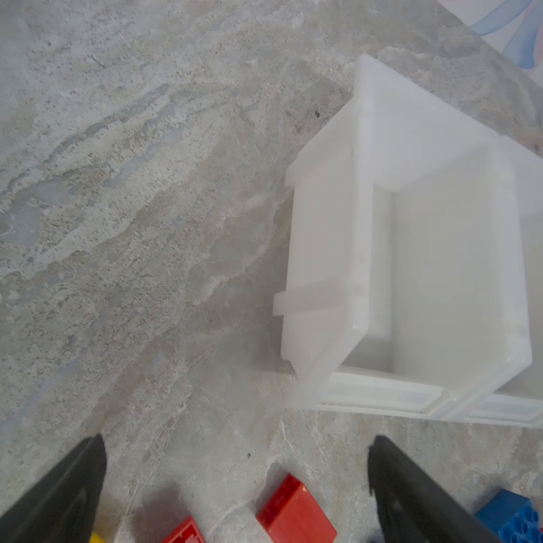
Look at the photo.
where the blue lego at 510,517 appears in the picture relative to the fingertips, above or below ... Below.
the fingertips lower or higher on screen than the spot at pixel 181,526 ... Higher.
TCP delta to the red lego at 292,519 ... 3.3 centimeters right, then 10.7 centimeters down, then 3.7 centimeters forward.
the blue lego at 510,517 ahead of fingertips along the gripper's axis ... 7.0 centimeters.
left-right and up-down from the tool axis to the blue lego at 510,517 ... 21.6 centimeters right, then 17.5 centimeters down.
